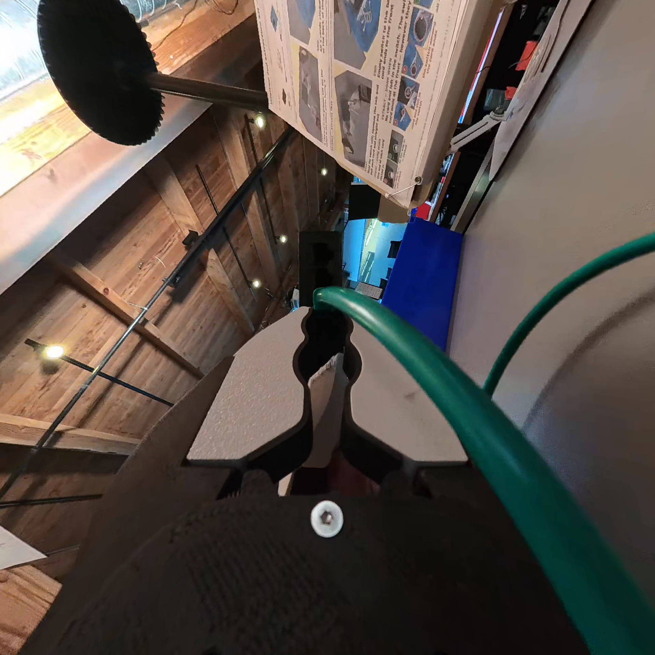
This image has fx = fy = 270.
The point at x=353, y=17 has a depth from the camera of 0.35 m.
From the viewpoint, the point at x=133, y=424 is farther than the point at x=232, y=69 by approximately 1.08 m.
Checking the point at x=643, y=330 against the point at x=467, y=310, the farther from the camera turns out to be the point at x=467, y=310.
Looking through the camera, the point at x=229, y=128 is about 3.40 m away.
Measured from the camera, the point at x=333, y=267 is 0.15 m away.
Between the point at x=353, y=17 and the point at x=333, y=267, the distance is 0.41 m.
